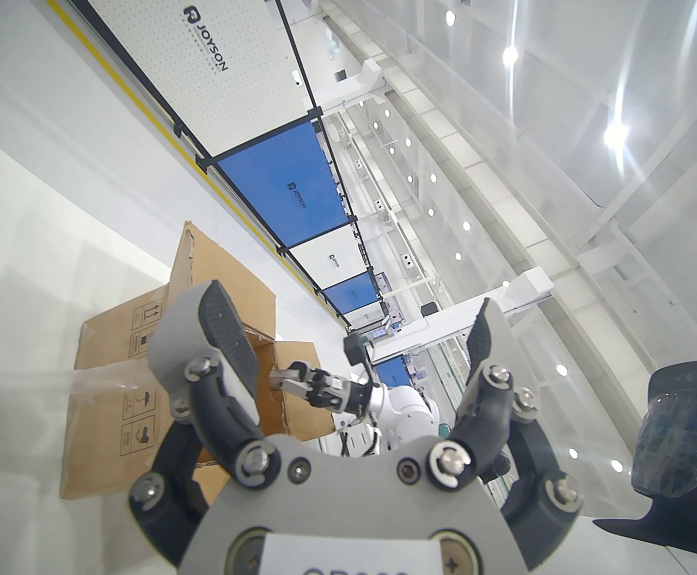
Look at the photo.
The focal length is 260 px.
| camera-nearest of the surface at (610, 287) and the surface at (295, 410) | the surface at (295, 410) |
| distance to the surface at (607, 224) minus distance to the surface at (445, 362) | -2.90 m |
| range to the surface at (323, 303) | 4.97 m |
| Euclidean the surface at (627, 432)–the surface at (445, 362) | 3.83 m |
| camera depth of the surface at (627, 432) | 4.30 m |
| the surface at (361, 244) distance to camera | 4.00 m |
